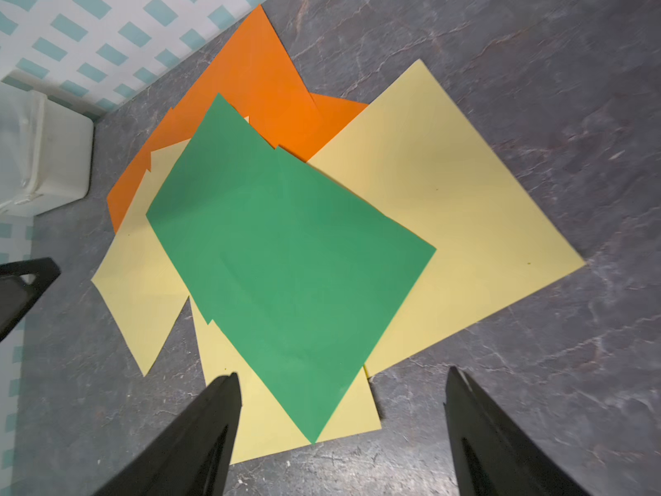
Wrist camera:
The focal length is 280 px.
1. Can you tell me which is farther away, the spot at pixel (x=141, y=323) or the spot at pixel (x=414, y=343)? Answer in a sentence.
Looking at the spot at pixel (x=141, y=323) and the spot at pixel (x=414, y=343), the one further back is the spot at pixel (x=141, y=323).
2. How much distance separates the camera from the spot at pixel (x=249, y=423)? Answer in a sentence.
From where the picture was taken, the spot at pixel (x=249, y=423) is about 28 cm away.
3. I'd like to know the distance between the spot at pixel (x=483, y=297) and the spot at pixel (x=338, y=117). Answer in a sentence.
In the real scene, the spot at pixel (x=483, y=297) and the spot at pixel (x=338, y=117) are separated by 19 cm, point to point.
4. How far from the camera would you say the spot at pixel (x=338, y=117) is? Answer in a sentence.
In camera coordinates, the spot at pixel (x=338, y=117) has a depth of 27 cm.
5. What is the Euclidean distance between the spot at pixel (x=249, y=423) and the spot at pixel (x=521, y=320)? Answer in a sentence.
Measured point to point, the spot at pixel (x=249, y=423) and the spot at pixel (x=521, y=320) are 26 cm apart.
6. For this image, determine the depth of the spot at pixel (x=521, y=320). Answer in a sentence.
Seen from the camera, the spot at pixel (x=521, y=320) lies at a depth of 18 cm.
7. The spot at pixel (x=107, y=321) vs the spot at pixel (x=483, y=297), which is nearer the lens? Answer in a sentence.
Comparing the spot at pixel (x=107, y=321) with the spot at pixel (x=483, y=297), the nearer to the camera is the spot at pixel (x=483, y=297).
